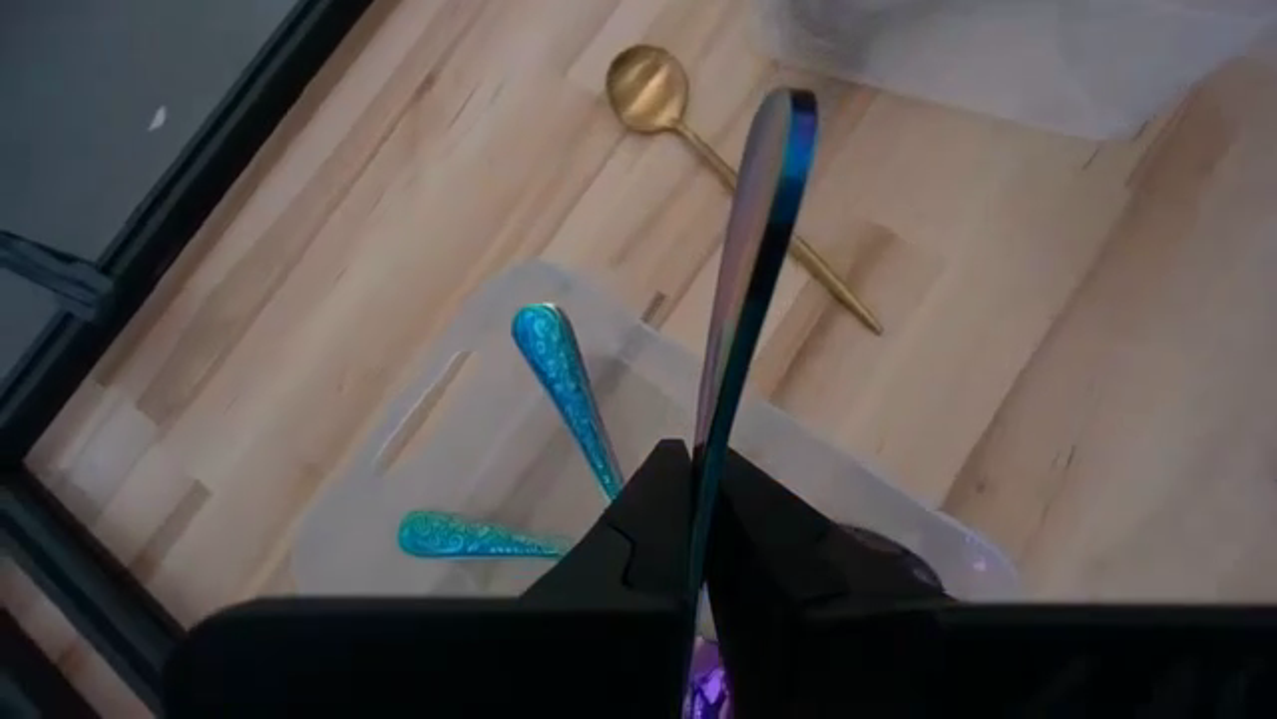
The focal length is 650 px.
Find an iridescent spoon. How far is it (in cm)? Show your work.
Position in the image: (441, 536)
Opposite edges: (398, 535), (549, 535)
Size in the image = 549 - 398 = 151 px
Physical size ~ 6.2 cm
Distance from the camera = focal length * physical size / size in the image = 650 * 6.2 / 151 = 26.7 cm
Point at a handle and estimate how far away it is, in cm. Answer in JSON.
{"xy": [805, 252], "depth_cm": 28.3}
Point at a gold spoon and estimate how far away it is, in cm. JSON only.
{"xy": [649, 88], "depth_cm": 30.2}
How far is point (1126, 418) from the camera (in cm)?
25.0
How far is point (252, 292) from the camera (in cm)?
33.0
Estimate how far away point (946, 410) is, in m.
0.26
